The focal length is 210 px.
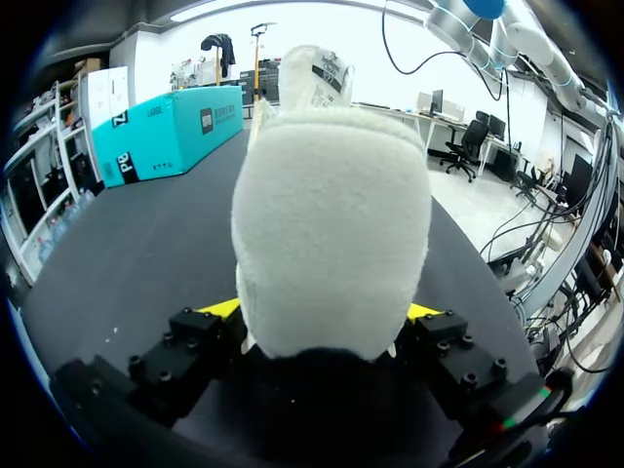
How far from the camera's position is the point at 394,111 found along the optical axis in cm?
224.4

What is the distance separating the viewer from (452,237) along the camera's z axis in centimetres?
19.7

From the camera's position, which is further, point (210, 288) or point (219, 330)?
point (210, 288)

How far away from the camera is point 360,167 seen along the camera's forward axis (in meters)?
0.04

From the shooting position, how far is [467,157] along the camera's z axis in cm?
216.4

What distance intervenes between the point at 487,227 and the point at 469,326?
6.908ft

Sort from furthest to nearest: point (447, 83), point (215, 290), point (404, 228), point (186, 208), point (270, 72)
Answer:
point (447, 83) → point (270, 72) → point (186, 208) → point (215, 290) → point (404, 228)

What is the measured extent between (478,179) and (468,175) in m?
0.43

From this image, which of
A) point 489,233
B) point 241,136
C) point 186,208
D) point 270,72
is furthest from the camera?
point 270,72

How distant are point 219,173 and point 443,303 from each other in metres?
0.35

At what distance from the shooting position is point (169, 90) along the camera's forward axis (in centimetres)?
210.5

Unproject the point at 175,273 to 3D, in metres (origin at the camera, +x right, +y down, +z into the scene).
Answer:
(-0.123, 0.038, 0.144)

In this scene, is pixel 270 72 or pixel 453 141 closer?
pixel 270 72

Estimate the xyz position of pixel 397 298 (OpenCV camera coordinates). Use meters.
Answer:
(0.023, 0.020, 0.053)

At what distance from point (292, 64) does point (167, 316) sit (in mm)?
190

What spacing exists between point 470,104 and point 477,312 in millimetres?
4181

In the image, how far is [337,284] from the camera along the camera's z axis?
51 millimetres

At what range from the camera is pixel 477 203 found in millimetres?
1882

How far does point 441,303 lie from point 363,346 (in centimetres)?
10.9

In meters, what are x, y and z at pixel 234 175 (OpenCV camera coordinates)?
(-0.128, -0.083, 0.296)

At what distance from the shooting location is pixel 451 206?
5.774 feet

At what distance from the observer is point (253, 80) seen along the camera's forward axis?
2.01 metres

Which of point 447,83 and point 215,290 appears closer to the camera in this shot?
point 215,290
